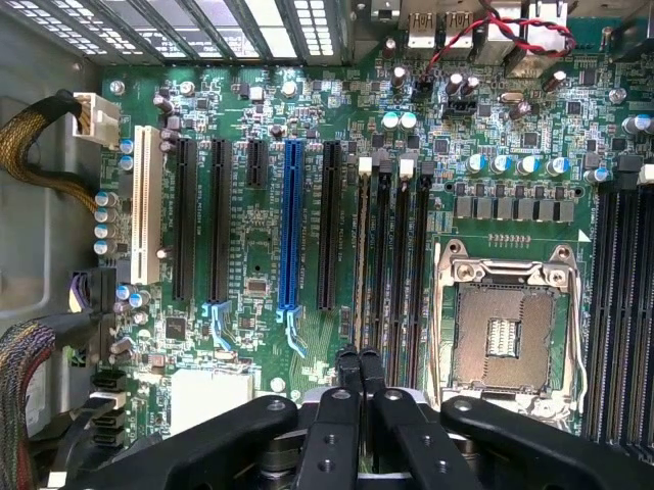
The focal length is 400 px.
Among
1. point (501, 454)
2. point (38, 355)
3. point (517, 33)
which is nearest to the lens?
point (501, 454)

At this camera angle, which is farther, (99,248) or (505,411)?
(99,248)

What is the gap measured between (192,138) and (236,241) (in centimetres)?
6.3

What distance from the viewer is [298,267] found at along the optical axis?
22.2cm

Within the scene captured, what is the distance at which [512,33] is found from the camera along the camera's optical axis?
0.578ft

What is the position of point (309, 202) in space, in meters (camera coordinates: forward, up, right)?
(0.221, 0.026, -0.009)

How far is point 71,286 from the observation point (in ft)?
0.67

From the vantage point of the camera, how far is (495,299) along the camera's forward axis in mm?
212

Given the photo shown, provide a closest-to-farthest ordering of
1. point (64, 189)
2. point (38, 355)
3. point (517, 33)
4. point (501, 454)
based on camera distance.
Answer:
point (501, 454)
point (38, 355)
point (517, 33)
point (64, 189)

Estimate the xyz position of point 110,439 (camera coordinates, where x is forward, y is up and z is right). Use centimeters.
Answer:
(23.0, -11.0, -12.5)

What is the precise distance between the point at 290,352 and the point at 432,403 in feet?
0.27

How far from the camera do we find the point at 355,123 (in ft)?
0.71

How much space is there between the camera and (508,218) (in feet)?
0.68

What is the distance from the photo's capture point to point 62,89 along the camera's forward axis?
0.691 feet

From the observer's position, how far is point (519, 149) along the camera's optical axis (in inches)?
8.24

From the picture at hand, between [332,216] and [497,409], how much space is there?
0.14 m

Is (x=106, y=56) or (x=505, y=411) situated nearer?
(x=505, y=411)

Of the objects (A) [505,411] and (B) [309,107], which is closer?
(A) [505,411]

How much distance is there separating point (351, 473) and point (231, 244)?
0.556 feet

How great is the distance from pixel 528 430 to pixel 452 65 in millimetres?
184

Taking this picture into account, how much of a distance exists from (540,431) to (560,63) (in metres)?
0.19

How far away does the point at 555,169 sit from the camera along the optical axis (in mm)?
200

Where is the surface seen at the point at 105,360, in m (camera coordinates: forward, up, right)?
(0.233, -0.065, -0.129)
